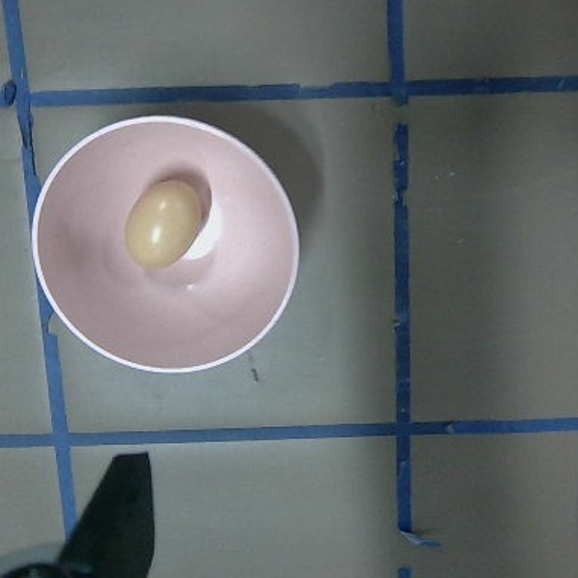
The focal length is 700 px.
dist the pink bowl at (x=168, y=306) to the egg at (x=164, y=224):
6.2 cm
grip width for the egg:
5.8 cm
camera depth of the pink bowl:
45.2 cm
